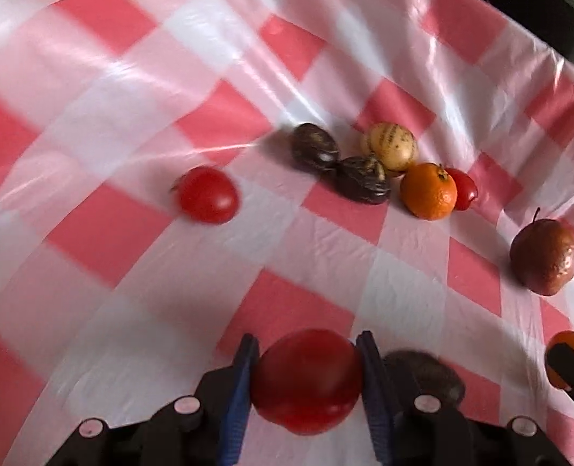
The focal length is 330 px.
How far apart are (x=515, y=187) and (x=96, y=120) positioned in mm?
339

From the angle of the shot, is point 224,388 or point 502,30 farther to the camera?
point 502,30

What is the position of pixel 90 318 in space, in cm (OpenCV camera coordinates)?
(-9.2, 3.8, 13.0)

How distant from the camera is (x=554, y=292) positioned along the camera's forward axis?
0.205 m

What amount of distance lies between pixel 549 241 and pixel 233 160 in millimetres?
251

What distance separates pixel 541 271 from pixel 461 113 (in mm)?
148

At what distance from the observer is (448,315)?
0.189 metres

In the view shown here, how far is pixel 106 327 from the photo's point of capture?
130 mm

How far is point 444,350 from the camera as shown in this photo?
0.562ft

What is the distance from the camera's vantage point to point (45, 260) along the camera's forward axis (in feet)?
0.460

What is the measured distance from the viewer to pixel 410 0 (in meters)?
0.198

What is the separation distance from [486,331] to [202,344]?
7.24 inches

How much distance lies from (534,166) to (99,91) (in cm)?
33.3

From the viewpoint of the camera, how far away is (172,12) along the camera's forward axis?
0.568ft

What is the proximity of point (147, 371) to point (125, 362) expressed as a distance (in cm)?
1.1

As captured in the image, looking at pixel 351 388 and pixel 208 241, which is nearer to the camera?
pixel 351 388

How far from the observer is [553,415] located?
0.508 ft

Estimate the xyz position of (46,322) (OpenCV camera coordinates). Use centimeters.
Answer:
(-11.5, 3.9, 12.1)

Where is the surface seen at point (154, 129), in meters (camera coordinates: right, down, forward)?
(-0.082, -0.065, 0.186)

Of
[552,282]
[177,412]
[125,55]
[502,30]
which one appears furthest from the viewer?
[552,282]

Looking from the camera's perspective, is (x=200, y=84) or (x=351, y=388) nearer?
(x=351, y=388)

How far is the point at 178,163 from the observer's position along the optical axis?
206 millimetres

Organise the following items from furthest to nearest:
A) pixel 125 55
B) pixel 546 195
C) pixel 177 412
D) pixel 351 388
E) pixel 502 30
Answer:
pixel 546 195
pixel 502 30
pixel 125 55
pixel 351 388
pixel 177 412
